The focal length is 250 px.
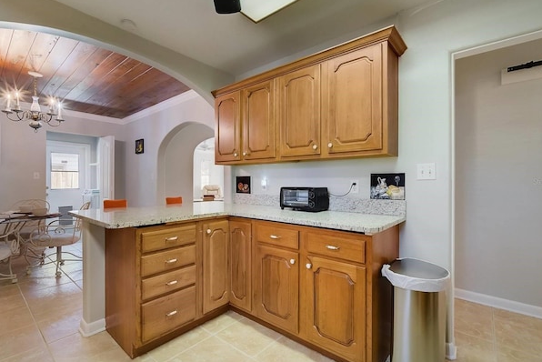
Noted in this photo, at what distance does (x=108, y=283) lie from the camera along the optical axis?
1.99 m

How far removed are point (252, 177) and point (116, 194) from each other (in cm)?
419

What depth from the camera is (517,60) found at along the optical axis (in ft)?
7.29

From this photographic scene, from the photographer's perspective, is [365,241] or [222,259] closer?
[365,241]

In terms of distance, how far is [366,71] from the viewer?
178 cm

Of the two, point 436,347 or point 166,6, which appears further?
point 166,6

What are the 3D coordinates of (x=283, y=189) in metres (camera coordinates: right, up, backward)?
(0.11, -0.08, -2.30)

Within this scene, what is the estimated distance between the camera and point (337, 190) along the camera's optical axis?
7.40 feet

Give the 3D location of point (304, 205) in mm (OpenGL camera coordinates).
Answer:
(282, -203, -2125)

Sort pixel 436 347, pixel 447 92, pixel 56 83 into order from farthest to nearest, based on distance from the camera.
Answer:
pixel 56 83, pixel 447 92, pixel 436 347

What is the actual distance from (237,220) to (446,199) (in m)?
1.57

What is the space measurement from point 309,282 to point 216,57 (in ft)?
7.79

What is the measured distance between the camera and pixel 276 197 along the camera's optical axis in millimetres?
2704

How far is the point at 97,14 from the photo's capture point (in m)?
1.99

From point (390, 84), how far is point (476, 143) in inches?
53.7

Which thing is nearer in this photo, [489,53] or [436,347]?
[436,347]

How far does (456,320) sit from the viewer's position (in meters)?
2.11

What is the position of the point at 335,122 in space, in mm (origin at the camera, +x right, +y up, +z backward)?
(495, 451, -1939)

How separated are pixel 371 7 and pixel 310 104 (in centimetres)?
81

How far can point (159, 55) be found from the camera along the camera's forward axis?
245 cm

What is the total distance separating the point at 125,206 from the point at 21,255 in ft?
7.49

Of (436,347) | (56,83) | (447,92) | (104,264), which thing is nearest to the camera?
(436,347)

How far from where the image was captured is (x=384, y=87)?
1.71m
